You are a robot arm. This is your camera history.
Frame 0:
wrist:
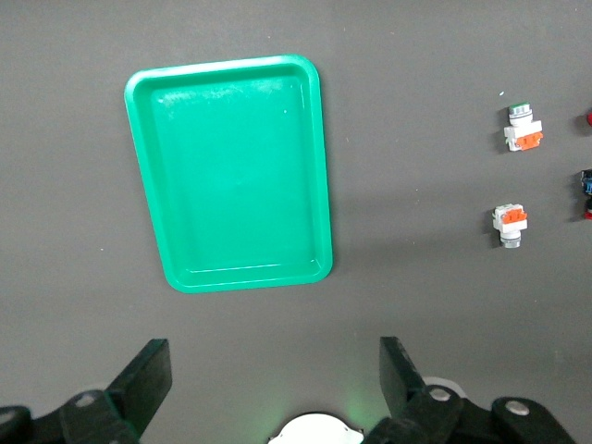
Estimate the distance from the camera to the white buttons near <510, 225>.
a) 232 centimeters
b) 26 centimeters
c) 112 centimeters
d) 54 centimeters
d
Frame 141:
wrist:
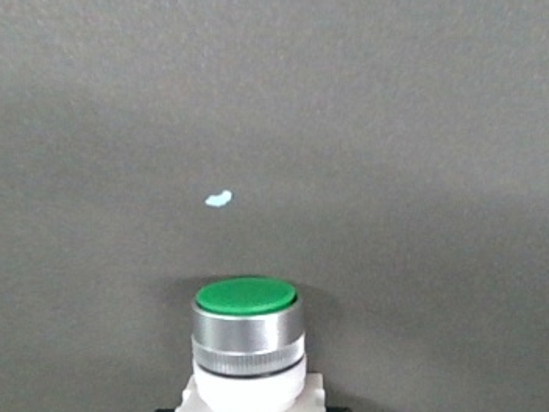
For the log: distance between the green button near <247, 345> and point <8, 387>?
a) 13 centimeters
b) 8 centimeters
b
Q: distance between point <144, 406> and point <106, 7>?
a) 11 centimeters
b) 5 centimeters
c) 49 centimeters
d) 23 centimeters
a
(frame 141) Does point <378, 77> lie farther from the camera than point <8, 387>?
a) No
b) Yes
a
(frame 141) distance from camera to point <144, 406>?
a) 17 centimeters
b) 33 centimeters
a
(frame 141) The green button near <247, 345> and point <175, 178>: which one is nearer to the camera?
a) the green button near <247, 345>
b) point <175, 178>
a
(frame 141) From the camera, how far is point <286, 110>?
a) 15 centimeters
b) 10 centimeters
a
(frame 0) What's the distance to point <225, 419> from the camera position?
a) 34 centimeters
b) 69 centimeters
b
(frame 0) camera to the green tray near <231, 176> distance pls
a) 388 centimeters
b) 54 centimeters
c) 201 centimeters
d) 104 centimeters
b
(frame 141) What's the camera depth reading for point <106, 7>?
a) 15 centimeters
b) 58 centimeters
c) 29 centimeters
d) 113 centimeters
a
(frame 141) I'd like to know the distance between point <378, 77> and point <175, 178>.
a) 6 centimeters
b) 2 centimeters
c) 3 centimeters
a
